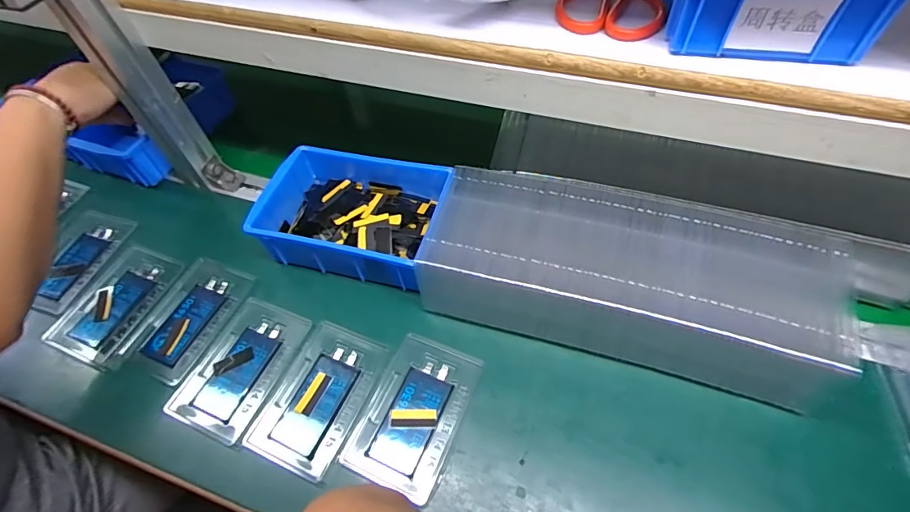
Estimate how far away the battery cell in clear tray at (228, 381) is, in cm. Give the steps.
Edges: (278, 306), (197, 430)
Physical size: about 14.3 cm
Apparent size = sqrt((278 - 197)^2 + (430 - 306)^2) = 148 px
Focal length: about 460 px
Depth = focal length * physical size / apparent size = 460 * 14.3 / 148 = 44.4 cm
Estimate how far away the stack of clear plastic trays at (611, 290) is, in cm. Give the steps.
Edges: (428, 228), (858, 346)
Physical size: about 42.0 cm
Apparent size = sqrt((858 - 428)^2 + (346 - 228)^2) = 446 px
Depth = focal length * physical size / apparent size = 460 * 42.0 / 446 = 43.3 cm
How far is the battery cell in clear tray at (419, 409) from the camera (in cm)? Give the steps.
Edges: (451, 347), (379, 484)
Physical size: about 13.9 cm
Apparent size = sqrt((451 - 379)^2 + (484 - 347)^2) = 155 px
Depth = focal length * physical size / apparent size = 460 * 13.9 / 155 = 41.3 cm
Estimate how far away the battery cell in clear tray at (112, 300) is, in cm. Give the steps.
Edges: (150, 249), (76, 359)
Physical size: about 14.2 cm
Apparent size = sqrt((150 - 76)^2 + (359 - 249)^2) = 133 px
Depth = focal length * physical size / apparent size = 460 * 14.2 / 133 = 49.1 cm
